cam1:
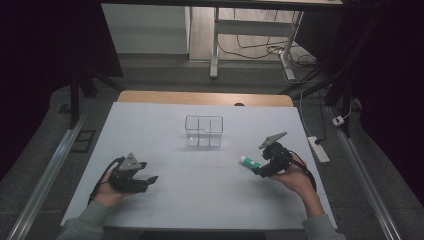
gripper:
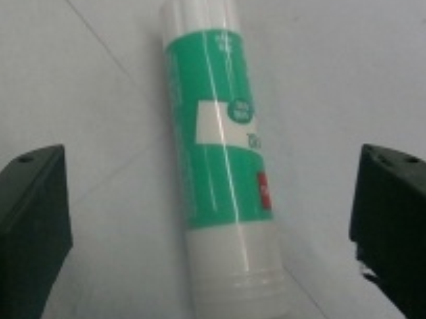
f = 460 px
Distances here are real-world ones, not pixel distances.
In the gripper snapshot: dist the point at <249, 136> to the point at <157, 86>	4.2 cm
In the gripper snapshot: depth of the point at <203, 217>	12.3 cm
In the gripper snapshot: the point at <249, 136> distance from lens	12.8 cm
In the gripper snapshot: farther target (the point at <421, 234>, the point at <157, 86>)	the point at <157, 86>
